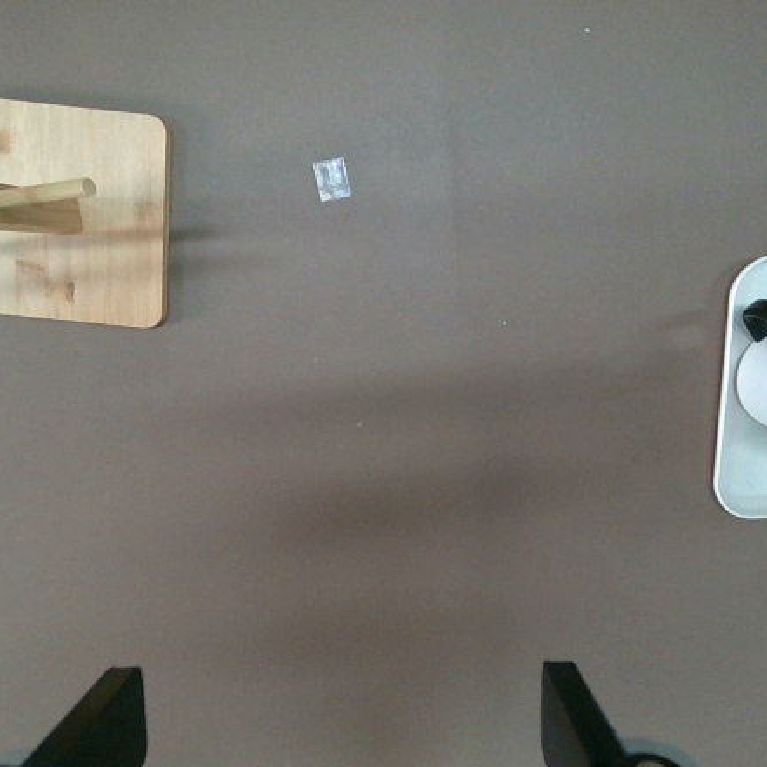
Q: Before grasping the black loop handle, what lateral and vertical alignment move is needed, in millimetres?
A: 281 to the right, 112 up
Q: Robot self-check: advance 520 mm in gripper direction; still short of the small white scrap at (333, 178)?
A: no
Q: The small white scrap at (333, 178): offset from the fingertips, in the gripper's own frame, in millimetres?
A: 34 to the left, 220 up, 374 forward
